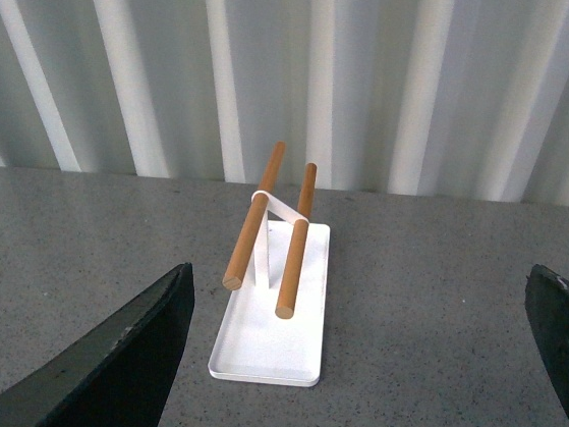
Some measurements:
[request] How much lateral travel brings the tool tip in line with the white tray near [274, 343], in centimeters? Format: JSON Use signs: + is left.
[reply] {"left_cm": 5.5}
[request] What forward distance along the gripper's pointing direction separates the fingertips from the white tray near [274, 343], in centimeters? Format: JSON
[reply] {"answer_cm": 20.8}
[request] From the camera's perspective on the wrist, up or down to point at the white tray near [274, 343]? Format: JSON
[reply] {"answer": "down"}
